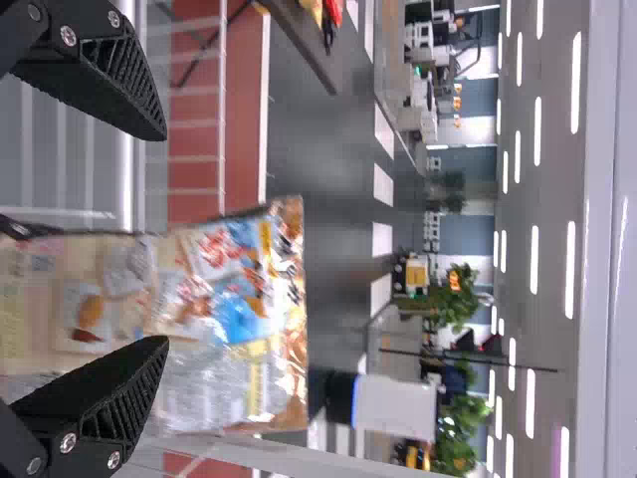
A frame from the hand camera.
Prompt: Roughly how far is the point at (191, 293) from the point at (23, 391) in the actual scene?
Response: ~106 millimetres

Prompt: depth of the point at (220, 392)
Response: ~248 millimetres

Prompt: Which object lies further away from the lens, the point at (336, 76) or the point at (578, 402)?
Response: the point at (336, 76)

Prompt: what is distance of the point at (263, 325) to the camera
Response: ~258 millimetres

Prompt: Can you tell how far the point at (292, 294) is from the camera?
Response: ~277 millimetres

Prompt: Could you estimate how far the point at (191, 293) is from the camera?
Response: ~240 millimetres

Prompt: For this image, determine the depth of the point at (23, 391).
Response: ~220 millimetres

